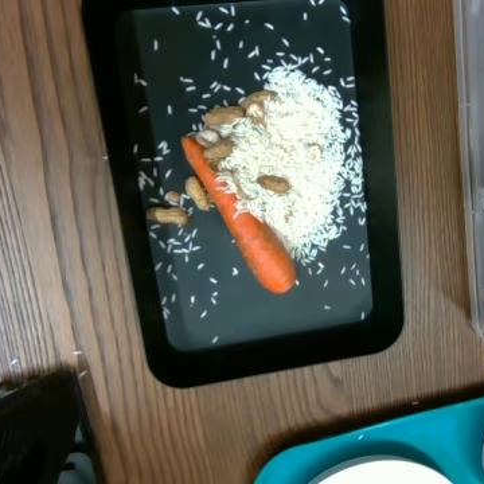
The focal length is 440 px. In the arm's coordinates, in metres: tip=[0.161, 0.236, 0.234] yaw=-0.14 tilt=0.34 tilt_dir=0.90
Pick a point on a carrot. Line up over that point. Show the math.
Carrot: pixel (260, 244)
Where the gripper would land: (228, 237)
Gap right in the image ≈ 0.021 m
Gap up in the image ≈ -0.002 m
Image right, in the arm's axes = (cos(yaw), sin(yaw)) = (cos(-0.14), sin(-0.14)) = (0.990, -0.140)
Image up, in the arm's axes = (-sin(yaw), cos(yaw)) = (0.140, 0.990)
Move = gap right × image right + gap up × image up = 0.021 × (0.990, -0.140) + (-0.002) × (0.140, 0.990) = (0.021, -0.005) m
Target = tip + move = (0.161, 0.236) + (0.021, -0.005) = (0.182, 0.231) m
Length of the move = √(0.021² + (-0.005)²) = 0.022 m
Lined up already (within 0.02 m)? 0.022 ≥ 0.02, so no
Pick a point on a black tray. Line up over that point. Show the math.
Black tray: pixel (241, 331)
Where the gripper would land: (228, 237)
Gap right in the image ≈ 0.010 m
Gap up in the image ≈ -0.076 m
Image right, in the arm's axes = (cos(yaw), sin(yaw)) = (cos(-0.14), sin(-0.14)) = (0.990, -0.140)
Image up, in the arm's axes = (-sin(yaw), cos(yaw)) = (0.140, 0.990)
Move = gap right × image right + gap up × image up = 0.010 × (0.990, -0.140) + (-0.076) × (0.140, 0.990) = (-0.001, -0.077) m
Target = tip + move = (0.161, 0.236) + (-0.001, -0.077) = (0.160, 0.159) m
Length of the move = √((-0.001)² + (-0.077)²) = 0.077 m
Lined up already (within 0.02 m)? 0.077 ≥ 0.02, so no
